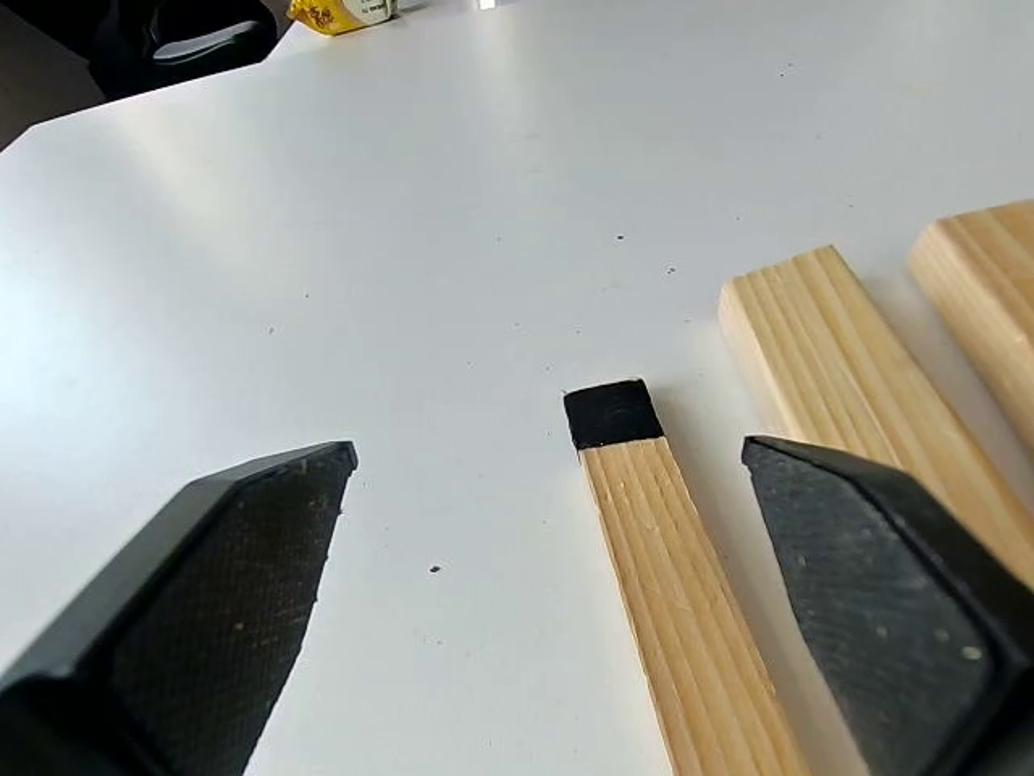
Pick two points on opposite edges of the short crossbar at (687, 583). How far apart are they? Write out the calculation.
Actual size: about 2.5 cm
Edge pixels: (625, 609), (723, 569)
Apparent size = sqrt((723 - 625)^2 + (609 - 569)^2) = 106 px
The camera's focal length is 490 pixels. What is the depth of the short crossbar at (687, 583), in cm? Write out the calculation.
Distance from the camera = focal length * actual size / apparent size = 490 * 2.5 / 106 = 11.6 cm
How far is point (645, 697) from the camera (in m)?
0.107
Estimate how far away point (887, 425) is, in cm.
12.1
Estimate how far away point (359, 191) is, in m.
0.258
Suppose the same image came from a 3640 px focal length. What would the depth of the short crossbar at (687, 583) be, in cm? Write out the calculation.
Distance from the camera = focal length * actual size / apparent size = 3640 * 2.5 / 106 = 85.8 cm
